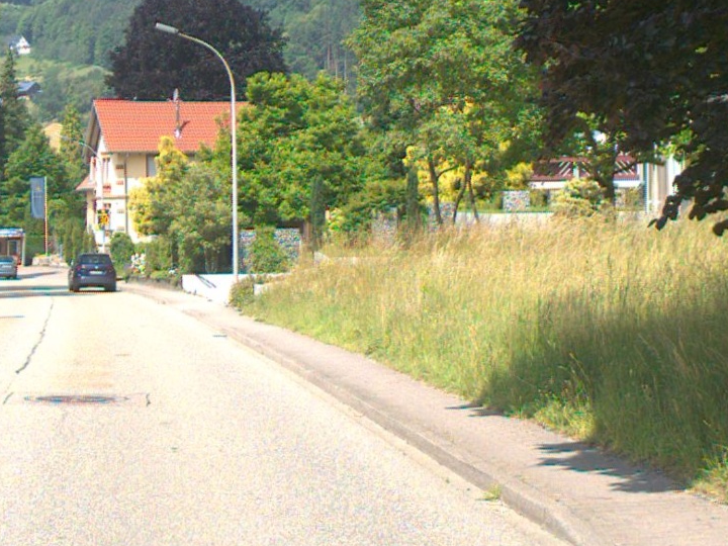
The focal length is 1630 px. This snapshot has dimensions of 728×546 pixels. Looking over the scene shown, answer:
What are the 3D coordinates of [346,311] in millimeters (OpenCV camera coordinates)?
(-294, 601, 26440)

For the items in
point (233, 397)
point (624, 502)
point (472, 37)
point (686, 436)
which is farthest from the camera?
point (472, 37)

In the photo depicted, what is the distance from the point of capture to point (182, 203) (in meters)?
63.4

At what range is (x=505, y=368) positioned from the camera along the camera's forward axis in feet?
51.9

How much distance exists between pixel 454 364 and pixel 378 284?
902cm

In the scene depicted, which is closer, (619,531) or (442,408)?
(619,531)

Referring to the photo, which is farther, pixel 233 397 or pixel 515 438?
pixel 233 397

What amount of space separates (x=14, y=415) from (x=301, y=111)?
5977cm

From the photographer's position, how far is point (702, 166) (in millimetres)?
9885

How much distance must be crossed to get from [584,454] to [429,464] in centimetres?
118

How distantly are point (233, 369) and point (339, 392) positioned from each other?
3.72m

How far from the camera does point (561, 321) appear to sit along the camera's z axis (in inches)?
554

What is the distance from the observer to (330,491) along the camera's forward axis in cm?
1056

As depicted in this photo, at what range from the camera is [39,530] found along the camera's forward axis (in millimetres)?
8952

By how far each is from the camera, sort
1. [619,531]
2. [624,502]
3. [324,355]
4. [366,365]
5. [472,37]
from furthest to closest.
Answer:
1. [472,37]
2. [324,355]
3. [366,365]
4. [624,502]
5. [619,531]

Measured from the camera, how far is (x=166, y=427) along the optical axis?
1444 cm

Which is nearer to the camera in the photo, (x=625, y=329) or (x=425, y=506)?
(x=425, y=506)

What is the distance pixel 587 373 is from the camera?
539 inches

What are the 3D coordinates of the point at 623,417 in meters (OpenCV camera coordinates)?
(1.85, 0.99, 12.07)

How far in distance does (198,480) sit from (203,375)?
9533mm

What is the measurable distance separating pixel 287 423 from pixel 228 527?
227 inches

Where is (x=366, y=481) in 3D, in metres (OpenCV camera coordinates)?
(0.01, 1.35, 11.20)

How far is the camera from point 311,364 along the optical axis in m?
21.3
